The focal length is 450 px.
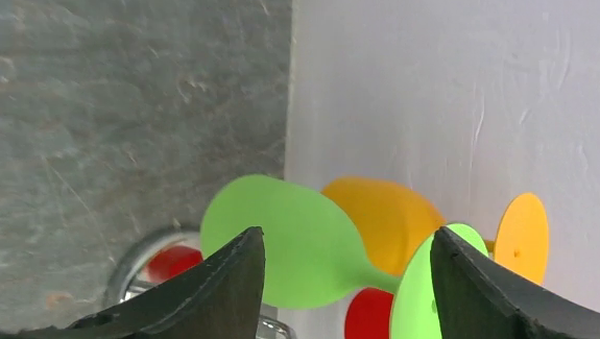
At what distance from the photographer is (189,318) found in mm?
81

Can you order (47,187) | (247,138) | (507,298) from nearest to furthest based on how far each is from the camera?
1. (507,298)
2. (47,187)
3. (247,138)

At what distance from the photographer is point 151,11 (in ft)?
1.525

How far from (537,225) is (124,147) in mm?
365

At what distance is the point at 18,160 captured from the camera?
15.21 inches

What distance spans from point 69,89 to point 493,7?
0.414 metres

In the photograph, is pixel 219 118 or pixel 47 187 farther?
pixel 219 118

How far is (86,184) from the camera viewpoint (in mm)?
422

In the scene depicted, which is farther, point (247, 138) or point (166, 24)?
point (247, 138)

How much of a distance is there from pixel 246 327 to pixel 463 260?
0.059 m

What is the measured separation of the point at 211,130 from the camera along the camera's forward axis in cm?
51.3

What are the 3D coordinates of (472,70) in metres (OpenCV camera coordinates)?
(0.185, -0.107, 0.469)

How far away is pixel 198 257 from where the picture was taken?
1.554ft

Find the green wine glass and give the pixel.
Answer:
(278, 245)

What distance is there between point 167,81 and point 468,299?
1.418 feet

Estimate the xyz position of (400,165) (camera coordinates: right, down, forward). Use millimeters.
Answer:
(119, -5, 522)

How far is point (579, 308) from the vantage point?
0.254 feet

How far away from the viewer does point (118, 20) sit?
17.42 inches
